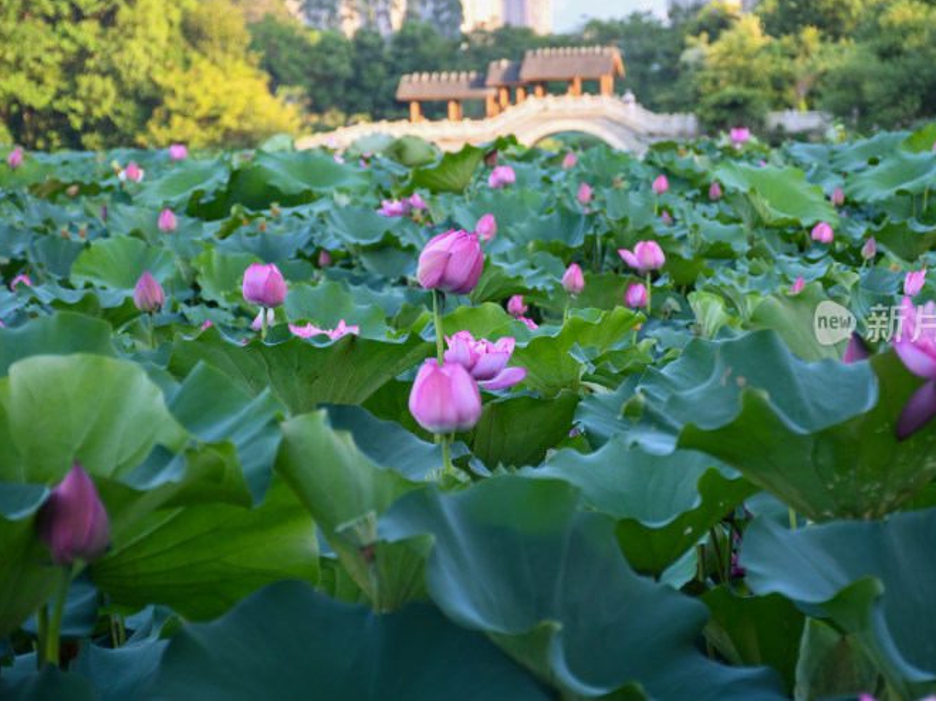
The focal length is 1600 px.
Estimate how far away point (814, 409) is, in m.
1.772
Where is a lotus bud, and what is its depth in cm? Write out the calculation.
Location: (74, 520)
Endpoints: (74, 464), (74, 561)
Size in pixels = 561 - 464 = 97 px
Physical size ≈ 10.5 cm
Distance from the camera = focal length × physical size / size in pixels = 1600 × 10.5 / 97 = 173.2 cm
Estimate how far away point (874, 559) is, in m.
1.759
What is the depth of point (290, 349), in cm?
186.6
